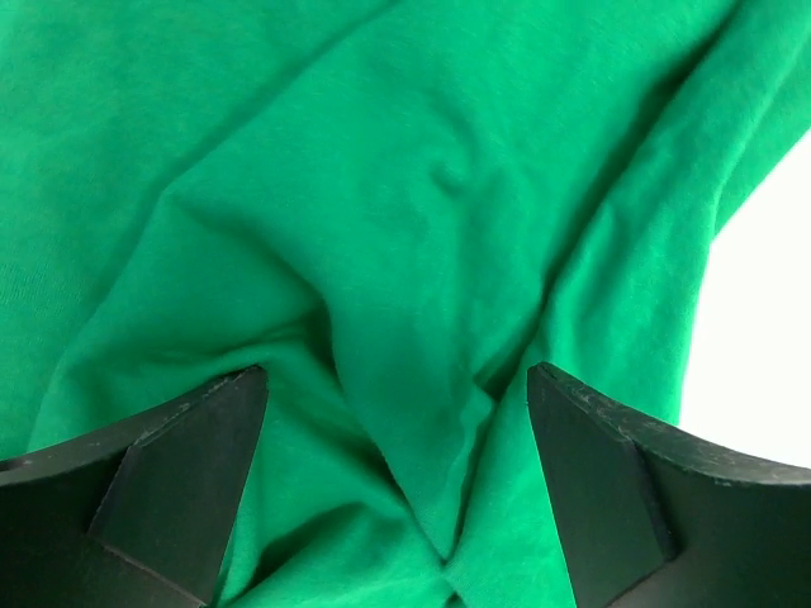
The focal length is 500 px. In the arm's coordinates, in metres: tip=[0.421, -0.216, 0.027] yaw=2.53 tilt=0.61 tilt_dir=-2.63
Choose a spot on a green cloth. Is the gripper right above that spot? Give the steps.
Green cloth: pixel (401, 203)
Where the gripper would land: (389, 365)
Error right in the image ≈ 0.005 m
Error up in the image ≈ 0.047 m
Image right, in the arm's axes = (cos(yaw), sin(yaw)) = (cos(2.53), sin(2.53)) = (-0.819, 0.574)
Image up, in the arm's axes = (-sin(yaw), cos(yaw)) = (-0.574, -0.819)
Move = error right × image right + error up × image up = 0.005 × (-0.819, 0.574) + 0.047 × (-0.574, -0.819) = (-0.031, -0.036) m
New position = tip + move = (0.421, -0.216) + (-0.031, -0.036) = (0.390, -0.252) m
Distance to move = √((-0.031)² + (-0.036)²) = 0.048 m
Lined up (within 0.02 m)? 0.048 ≥ 0.02, so no
